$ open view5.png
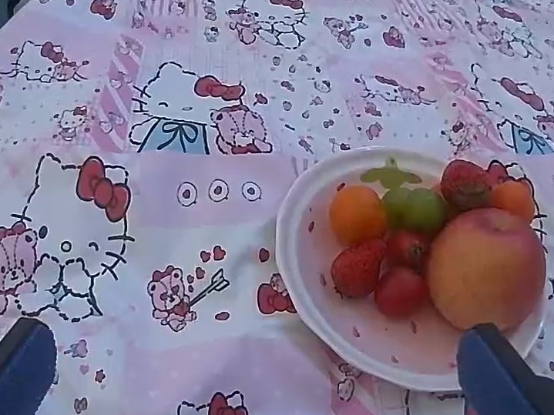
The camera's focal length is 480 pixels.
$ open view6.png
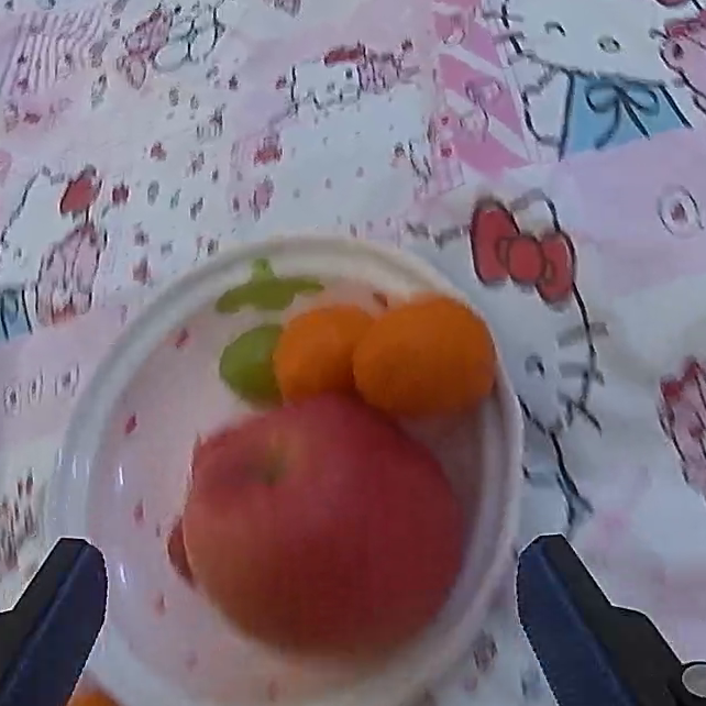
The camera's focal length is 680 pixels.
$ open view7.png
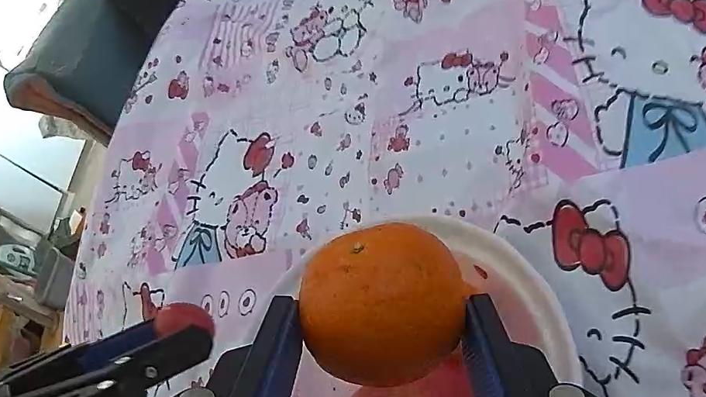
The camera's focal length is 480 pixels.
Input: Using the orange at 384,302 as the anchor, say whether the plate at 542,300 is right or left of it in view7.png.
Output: right
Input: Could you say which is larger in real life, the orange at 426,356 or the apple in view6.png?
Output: the apple
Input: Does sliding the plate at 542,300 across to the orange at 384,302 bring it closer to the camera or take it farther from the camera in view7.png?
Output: closer
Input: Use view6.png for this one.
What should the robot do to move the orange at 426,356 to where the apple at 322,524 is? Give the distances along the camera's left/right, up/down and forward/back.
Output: 3.0 cm to the left; 4.3 cm down; 2.3 cm back
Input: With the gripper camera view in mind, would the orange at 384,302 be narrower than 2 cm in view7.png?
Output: no
